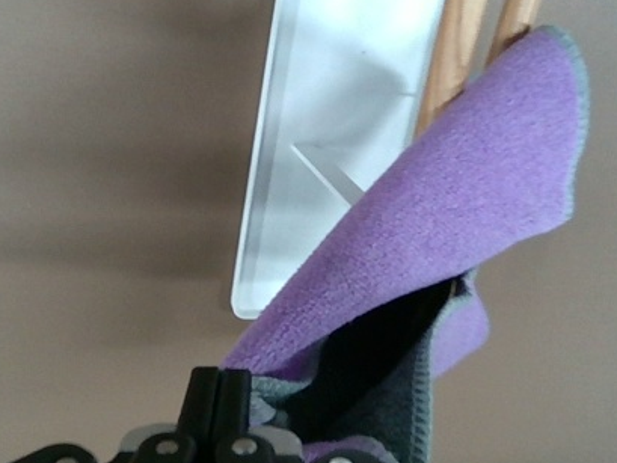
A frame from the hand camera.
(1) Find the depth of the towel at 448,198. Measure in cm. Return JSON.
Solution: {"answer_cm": 19.3}
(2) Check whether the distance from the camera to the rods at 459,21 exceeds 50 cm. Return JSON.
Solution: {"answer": false}
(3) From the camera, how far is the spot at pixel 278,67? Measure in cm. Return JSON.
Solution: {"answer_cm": 32.6}
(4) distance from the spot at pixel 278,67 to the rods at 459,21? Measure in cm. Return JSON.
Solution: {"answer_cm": 13.4}
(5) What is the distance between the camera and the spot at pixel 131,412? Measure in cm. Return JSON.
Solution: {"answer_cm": 41.1}
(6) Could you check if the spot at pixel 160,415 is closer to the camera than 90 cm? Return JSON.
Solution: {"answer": true}
